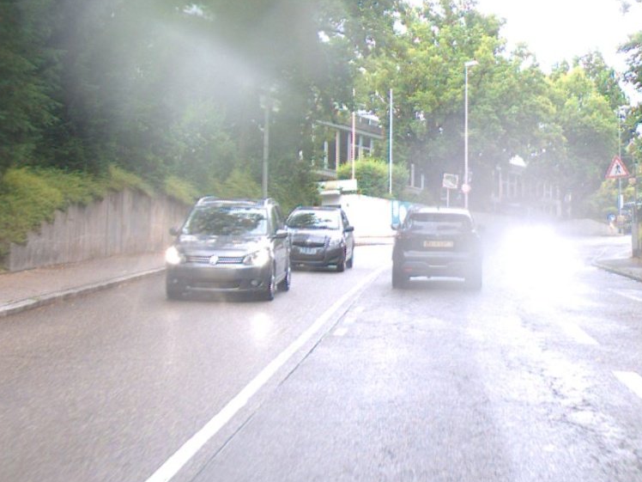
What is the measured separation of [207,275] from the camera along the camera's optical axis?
23.5m

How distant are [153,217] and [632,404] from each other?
30.3 metres

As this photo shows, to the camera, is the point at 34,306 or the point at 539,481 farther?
the point at 34,306

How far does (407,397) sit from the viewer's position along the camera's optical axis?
11250 mm

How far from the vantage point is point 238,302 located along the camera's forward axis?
21.5m

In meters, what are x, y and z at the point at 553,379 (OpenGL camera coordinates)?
(2.13, -1.21, -12.61)

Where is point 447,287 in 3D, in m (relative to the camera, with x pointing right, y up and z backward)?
(2.44, -0.86, -26.70)

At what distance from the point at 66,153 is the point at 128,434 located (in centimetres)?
2425

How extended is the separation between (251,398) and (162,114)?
97.8 ft

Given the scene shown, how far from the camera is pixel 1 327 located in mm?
17610

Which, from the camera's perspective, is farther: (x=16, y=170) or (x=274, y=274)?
(x=16, y=170)

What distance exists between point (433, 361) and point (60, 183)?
19.2 meters

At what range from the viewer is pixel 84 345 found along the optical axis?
50.3 ft

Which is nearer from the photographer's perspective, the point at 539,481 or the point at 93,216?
the point at 539,481

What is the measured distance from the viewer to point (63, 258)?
30832 mm

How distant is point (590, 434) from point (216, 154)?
37930 mm

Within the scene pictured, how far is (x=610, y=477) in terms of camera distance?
7.91 metres

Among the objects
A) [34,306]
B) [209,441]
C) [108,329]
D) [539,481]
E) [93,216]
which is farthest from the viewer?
[93,216]

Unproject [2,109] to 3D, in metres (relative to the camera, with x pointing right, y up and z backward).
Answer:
(-5.83, 2.31, -26.18)

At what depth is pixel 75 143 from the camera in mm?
33140

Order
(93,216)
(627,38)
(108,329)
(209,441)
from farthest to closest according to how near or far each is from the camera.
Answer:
1. (627,38)
2. (93,216)
3. (108,329)
4. (209,441)

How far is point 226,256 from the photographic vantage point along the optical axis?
23440 millimetres

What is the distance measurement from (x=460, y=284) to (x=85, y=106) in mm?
11450
